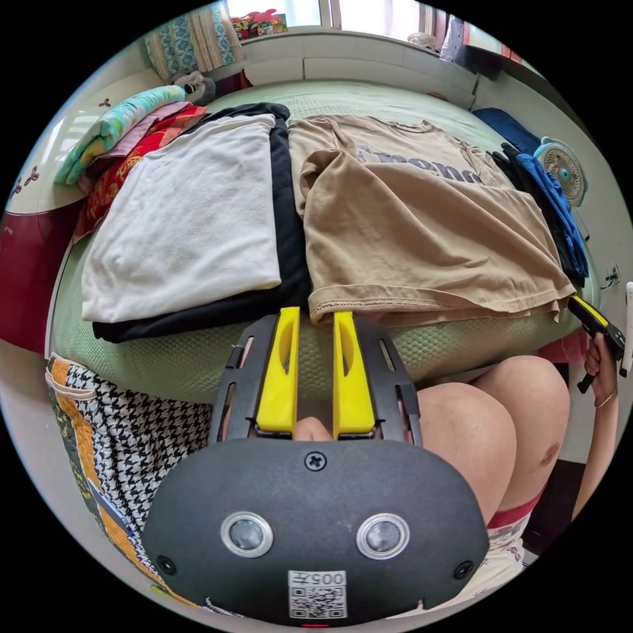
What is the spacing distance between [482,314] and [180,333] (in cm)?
41.7

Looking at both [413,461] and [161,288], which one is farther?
[161,288]

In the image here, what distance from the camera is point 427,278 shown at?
0.199 m

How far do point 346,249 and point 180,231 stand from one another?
0.206 meters

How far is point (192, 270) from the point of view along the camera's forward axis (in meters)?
0.176

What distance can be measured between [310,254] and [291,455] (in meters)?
0.183

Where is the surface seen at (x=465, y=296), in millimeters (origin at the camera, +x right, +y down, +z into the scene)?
(191, -33, 195)

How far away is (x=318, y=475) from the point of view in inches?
1.73

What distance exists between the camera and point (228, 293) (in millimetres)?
178

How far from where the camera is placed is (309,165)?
0.624 ft

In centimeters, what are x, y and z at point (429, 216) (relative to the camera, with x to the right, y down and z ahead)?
(16.5, -15.7, 22.0)

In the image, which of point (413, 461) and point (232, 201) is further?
point (232, 201)

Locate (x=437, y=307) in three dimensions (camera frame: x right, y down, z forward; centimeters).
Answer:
(13.8, -1.7, 18.8)

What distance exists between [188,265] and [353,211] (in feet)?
0.666

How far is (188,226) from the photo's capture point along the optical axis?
0.176m

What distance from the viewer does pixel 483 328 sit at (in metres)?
0.199

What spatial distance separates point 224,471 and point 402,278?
0.743 feet

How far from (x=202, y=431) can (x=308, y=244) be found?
2.044 ft

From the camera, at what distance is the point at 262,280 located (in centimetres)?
18.1

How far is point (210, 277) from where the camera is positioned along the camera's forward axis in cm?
17.5
